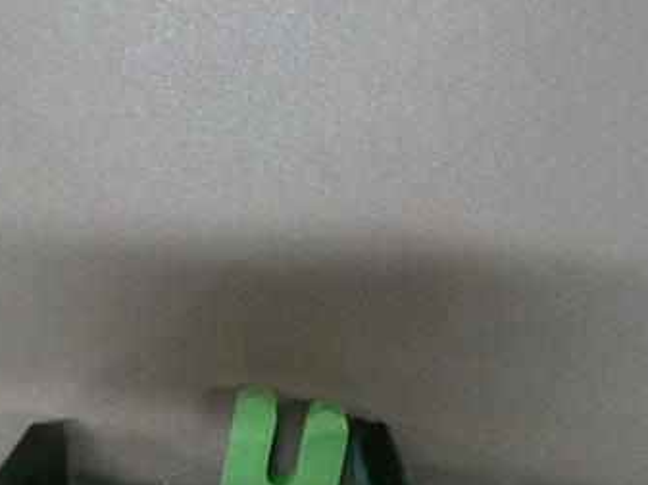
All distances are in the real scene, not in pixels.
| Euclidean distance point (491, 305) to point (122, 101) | 86 millimetres |
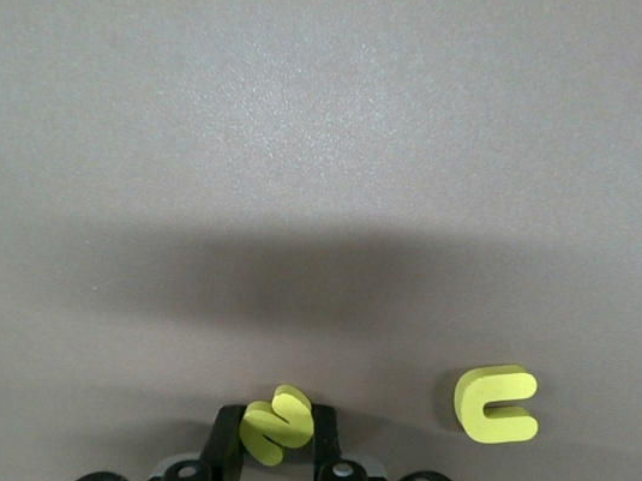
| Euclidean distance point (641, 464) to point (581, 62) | 133 millimetres |
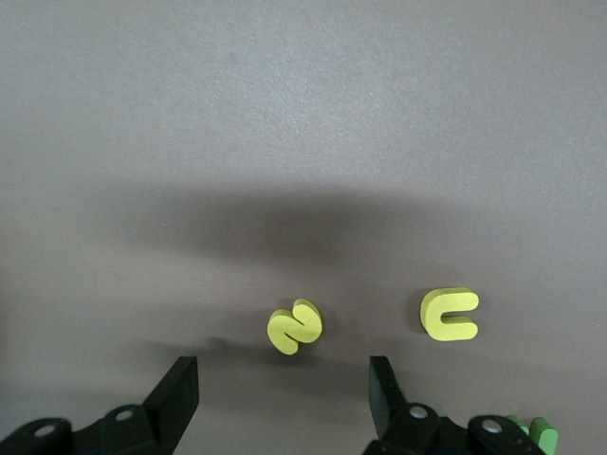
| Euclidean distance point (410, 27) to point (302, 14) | 44 millimetres |
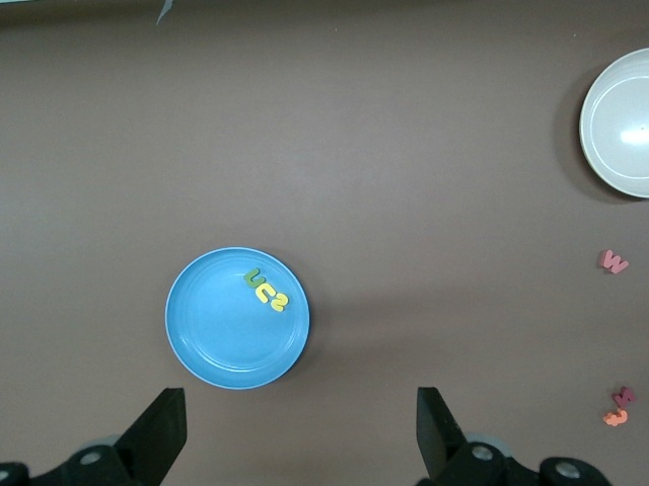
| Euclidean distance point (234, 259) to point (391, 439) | 346 millimetres |
